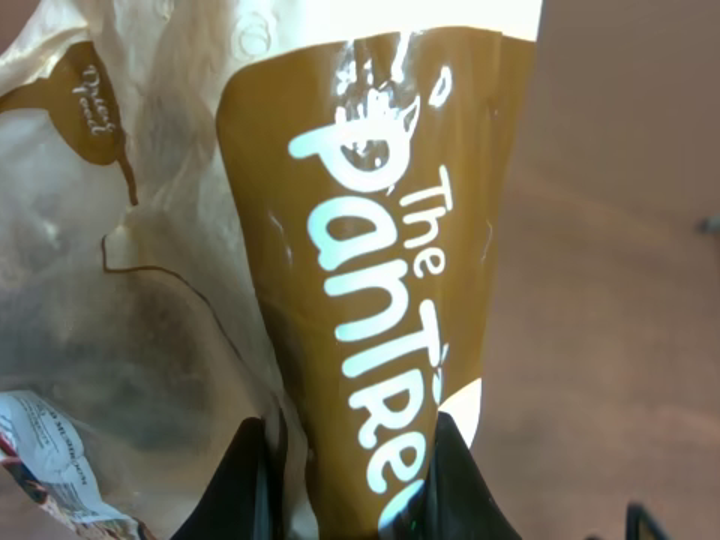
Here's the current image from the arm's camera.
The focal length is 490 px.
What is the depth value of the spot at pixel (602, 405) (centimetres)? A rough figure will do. About 79 centimetres.
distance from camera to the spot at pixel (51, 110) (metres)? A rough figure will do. About 0.10 metres.
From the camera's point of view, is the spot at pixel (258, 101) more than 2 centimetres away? Yes.
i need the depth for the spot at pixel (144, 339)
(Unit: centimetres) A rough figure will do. About 10 centimetres.
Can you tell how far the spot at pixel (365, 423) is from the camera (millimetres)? About 64 millimetres.
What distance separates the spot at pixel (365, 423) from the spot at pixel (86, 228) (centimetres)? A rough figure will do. About 7 centimetres.
